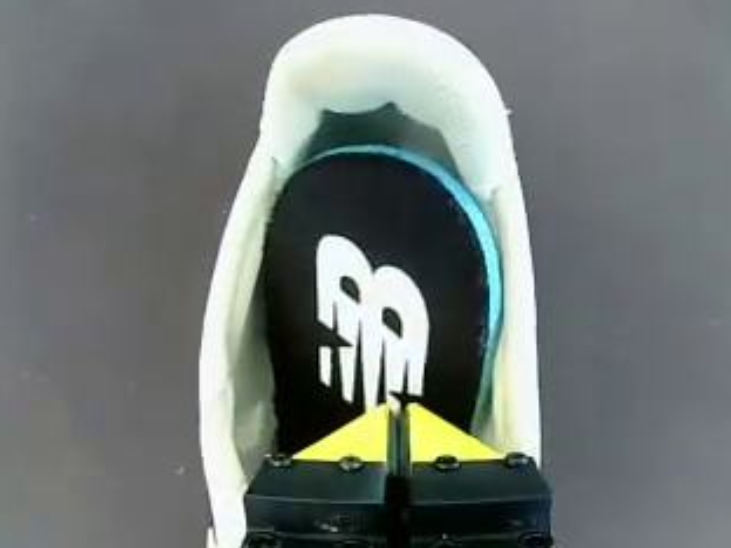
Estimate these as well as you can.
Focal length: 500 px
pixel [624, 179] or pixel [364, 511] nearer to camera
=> pixel [364, 511]
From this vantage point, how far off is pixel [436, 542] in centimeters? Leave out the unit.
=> 7.1
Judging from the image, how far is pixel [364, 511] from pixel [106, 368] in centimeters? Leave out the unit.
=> 16.5
